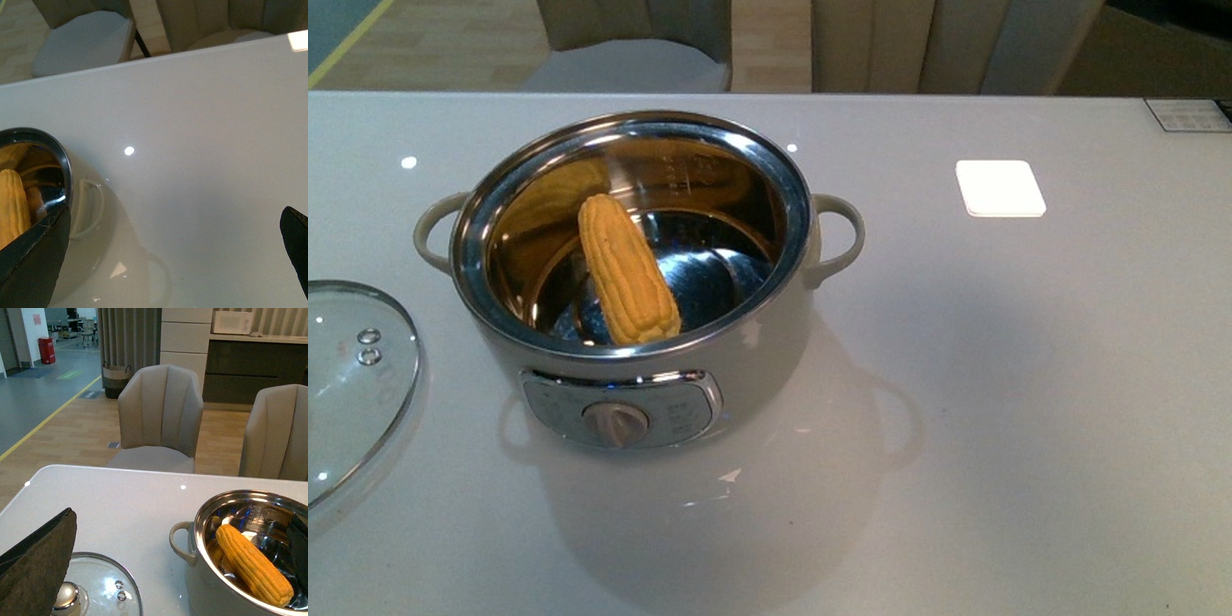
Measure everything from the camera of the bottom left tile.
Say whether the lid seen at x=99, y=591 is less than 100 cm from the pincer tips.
Yes.

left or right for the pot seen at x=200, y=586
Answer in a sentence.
Relative to my fingers, the pot seen at x=200, y=586 is on my right.

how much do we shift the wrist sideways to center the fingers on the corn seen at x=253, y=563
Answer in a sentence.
The arm's lateral step to align the jaws with the corn seen at x=253, y=563 is 13.5 cm to the right.

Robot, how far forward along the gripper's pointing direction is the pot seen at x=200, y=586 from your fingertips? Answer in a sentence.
The approach depth from the fingertips to the pot seen at x=200, y=586 is about 15.7 cm.

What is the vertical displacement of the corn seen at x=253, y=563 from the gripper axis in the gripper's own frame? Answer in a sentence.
The TCP, moving up or down in the tool frame to center on the corn seen at x=253, y=563, needs to go 24.9 cm down.

